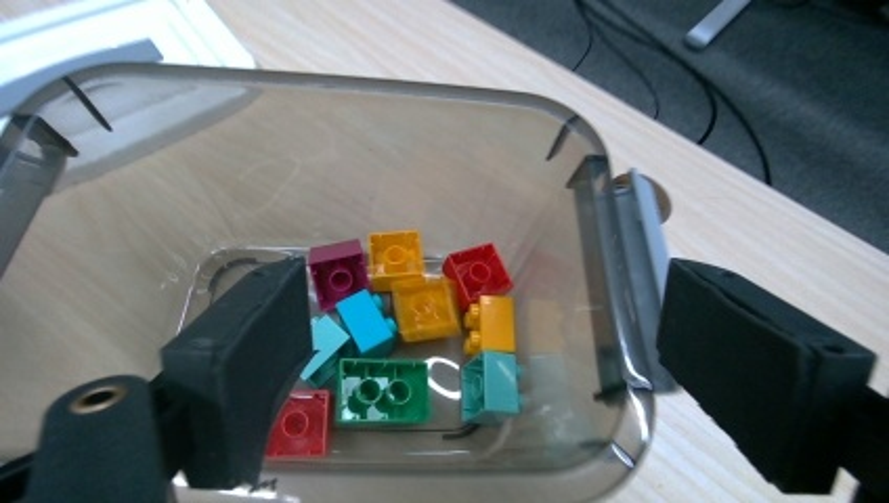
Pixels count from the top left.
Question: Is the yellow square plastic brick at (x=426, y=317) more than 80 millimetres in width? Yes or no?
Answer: no

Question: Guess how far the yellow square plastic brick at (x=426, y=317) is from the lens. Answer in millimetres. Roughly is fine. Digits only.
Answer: 265

